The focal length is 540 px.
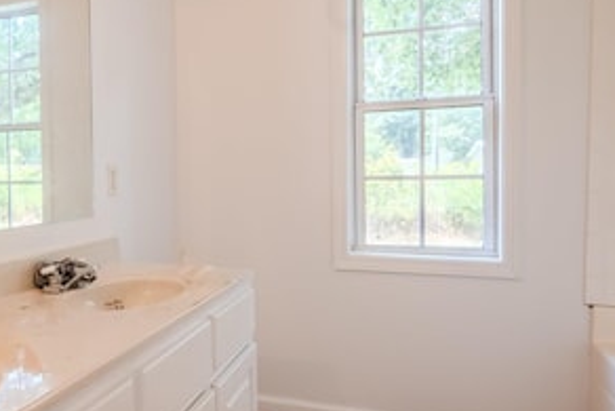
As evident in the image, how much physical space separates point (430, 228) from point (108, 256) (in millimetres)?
1464

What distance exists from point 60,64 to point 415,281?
1.76 meters

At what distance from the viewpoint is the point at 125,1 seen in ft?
6.94

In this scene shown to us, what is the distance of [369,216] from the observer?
2.69 metres

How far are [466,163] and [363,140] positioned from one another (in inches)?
17.6

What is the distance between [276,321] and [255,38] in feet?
4.48

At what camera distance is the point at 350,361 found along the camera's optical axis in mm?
2621

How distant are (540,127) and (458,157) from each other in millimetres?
322

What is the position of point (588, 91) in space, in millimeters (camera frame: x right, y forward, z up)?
(1051, 2451, 451)

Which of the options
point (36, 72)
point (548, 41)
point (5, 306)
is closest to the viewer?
point (5, 306)

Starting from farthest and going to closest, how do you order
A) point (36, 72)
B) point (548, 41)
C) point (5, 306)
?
1. point (548, 41)
2. point (36, 72)
3. point (5, 306)

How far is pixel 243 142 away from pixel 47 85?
1.16m

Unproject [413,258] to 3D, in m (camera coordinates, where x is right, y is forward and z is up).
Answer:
(0.43, 2.57, -0.23)

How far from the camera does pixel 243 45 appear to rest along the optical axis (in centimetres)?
260

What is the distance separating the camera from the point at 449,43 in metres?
2.60

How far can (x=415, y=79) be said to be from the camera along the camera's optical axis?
262cm

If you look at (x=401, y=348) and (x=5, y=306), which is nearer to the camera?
(x=5, y=306)

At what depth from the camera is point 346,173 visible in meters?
2.58

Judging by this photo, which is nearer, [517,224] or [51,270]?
[51,270]

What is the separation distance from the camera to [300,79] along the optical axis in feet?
8.46

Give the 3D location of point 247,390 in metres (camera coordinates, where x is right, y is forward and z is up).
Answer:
(-0.21, 1.80, -0.61)

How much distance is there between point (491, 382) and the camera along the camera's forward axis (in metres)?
2.55

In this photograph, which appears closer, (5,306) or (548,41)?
(5,306)
